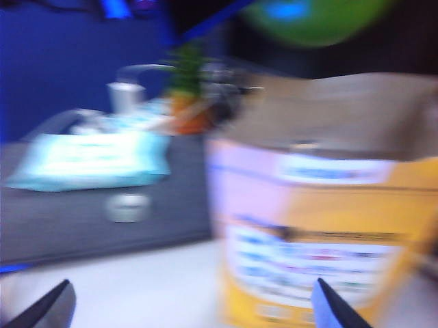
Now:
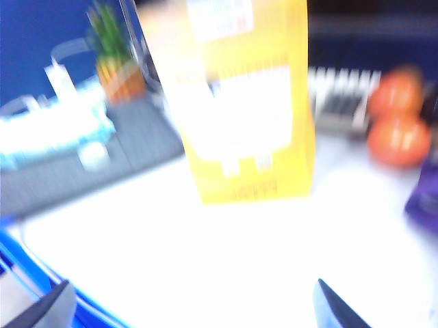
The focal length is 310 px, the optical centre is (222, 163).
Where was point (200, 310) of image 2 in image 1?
out of view
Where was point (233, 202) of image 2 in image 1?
out of view
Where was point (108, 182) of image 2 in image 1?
[133, 248]
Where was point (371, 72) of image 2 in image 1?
out of view
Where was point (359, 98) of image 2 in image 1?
out of view
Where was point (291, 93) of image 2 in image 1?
[389, 275]
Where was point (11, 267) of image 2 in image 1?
out of view
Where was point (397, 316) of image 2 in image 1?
out of view
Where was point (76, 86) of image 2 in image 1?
[138, 103]
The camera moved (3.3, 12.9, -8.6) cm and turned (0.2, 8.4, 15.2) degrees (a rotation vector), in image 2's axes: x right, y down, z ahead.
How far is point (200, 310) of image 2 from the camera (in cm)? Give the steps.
Same point in image 1: out of view, so can't triangulate
Depth ≈ 33.0 cm
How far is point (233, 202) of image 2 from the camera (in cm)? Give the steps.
Same point in image 1: out of view, so can't triangulate
Depth ≈ 44.5 cm
